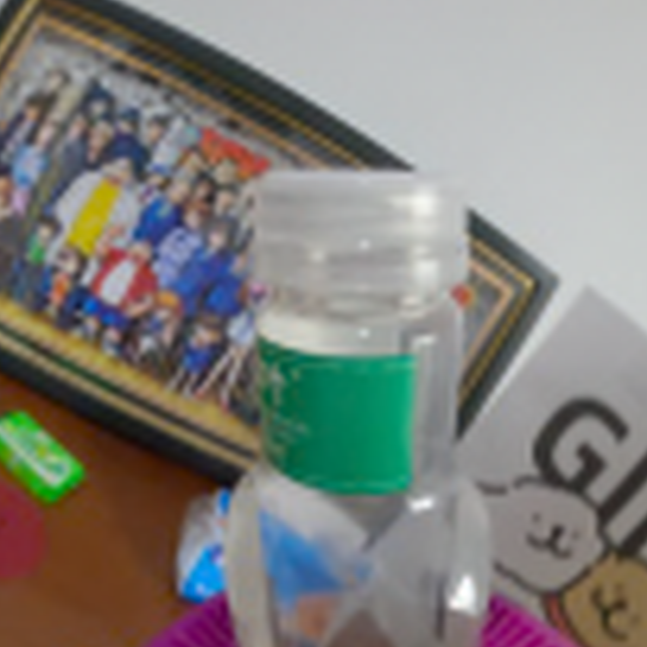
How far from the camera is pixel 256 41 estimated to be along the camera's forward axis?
1.554 feet

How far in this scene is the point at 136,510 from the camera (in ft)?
1.395

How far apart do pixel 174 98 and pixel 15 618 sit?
1.392 ft

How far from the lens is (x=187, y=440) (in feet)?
1.640

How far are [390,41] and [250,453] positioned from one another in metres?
0.426

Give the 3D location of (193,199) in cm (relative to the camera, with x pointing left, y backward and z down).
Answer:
(11.4, -46.8, -10.9)

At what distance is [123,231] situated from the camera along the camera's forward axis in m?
0.460

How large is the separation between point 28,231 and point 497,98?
1.545 ft

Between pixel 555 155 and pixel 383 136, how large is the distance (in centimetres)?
19.3

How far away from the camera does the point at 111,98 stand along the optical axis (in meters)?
0.438

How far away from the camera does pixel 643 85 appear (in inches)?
20.88

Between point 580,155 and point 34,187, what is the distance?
555 millimetres

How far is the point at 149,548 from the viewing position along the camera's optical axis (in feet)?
1.295

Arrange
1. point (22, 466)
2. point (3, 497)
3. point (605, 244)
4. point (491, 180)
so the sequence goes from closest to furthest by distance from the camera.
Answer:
1. point (3, 497)
2. point (22, 466)
3. point (491, 180)
4. point (605, 244)

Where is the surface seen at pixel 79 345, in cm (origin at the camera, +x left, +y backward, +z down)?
(22.4, -47.3, 1.7)

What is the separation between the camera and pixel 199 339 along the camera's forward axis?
492mm

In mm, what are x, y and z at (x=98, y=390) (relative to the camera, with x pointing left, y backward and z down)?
(208, -478, 57)

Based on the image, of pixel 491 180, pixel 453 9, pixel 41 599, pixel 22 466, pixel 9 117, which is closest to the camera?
pixel 41 599

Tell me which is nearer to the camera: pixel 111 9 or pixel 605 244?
pixel 111 9

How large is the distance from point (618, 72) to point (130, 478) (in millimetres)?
664

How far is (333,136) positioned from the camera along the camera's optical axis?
1.491 feet

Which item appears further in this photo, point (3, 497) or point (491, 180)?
point (491, 180)

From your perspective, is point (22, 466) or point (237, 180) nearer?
point (22, 466)
